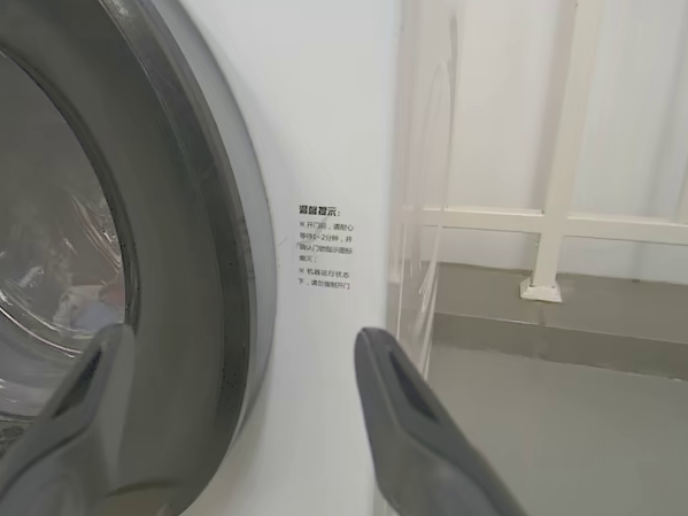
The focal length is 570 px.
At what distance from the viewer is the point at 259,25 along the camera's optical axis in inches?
10.53

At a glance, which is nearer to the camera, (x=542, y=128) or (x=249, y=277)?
(x=249, y=277)

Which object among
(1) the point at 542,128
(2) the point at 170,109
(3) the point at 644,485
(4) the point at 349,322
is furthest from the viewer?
(1) the point at 542,128

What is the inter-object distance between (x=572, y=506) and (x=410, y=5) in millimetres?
719

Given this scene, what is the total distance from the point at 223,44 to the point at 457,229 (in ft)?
2.840

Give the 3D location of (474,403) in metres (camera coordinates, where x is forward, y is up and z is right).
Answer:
(0.972, -0.236, 0.207)

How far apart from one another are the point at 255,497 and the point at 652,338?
35.57 inches

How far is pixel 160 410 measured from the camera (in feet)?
1.045

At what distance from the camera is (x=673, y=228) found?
42.01 inches

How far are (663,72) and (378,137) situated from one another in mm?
910

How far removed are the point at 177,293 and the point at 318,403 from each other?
112mm

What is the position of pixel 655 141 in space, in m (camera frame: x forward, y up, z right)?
(1.047, 0.195, 0.513)

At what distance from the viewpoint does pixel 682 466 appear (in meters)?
0.871

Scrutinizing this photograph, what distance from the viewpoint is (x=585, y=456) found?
875mm

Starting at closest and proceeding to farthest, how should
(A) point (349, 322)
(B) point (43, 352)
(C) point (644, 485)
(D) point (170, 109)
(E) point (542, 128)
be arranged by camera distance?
(D) point (170, 109), (A) point (349, 322), (B) point (43, 352), (C) point (644, 485), (E) point (542, 128)

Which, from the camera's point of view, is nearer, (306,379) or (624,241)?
(306,379)

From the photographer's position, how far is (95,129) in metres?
0.267

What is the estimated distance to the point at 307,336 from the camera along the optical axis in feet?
1.057

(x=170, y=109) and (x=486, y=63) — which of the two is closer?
(x=170, y=109)

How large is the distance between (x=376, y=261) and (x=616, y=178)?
2.994 feet

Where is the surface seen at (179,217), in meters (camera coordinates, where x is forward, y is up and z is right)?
(0.267, 0.020, -0.080)

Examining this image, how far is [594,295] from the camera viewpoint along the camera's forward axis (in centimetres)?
117.7

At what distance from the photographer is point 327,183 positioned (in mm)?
287
